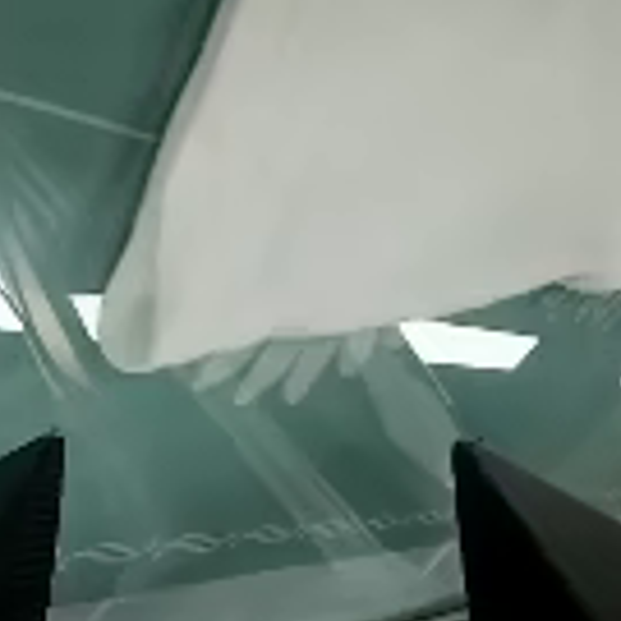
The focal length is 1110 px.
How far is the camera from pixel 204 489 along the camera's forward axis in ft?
0.997

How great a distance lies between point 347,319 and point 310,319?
1.6cm

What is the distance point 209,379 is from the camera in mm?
269

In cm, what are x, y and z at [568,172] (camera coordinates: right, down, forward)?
(7.4, -4.0, 32.0)

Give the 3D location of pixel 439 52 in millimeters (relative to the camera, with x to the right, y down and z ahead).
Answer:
(28, -57, 245)

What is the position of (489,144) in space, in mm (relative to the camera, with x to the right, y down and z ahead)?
(45, -42, 282)

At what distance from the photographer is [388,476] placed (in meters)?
0.381

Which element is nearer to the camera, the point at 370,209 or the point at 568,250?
the point at 370,209

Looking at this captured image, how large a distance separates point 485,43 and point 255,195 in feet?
0.217

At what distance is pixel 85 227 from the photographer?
0.210 metres

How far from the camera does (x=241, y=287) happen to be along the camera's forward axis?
0.827ft

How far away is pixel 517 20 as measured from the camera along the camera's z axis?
25.7 centimetres

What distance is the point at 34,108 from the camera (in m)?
0.184

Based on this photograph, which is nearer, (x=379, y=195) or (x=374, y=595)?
(x=379, y=195)

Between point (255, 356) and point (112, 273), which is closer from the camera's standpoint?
point (112, 273)

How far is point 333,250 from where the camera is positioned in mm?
267

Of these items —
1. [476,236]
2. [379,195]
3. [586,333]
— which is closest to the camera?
[379,195]

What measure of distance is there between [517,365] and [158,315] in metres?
0.187

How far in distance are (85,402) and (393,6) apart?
10.8 cm

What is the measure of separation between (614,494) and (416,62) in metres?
0.410

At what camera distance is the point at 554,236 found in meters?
0.341

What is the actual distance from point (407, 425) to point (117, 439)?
0.420ft

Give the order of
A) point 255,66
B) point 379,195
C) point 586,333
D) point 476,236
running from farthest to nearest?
1. point 586,333
2. point 476,236
3. point 379,195
4. point 255,66
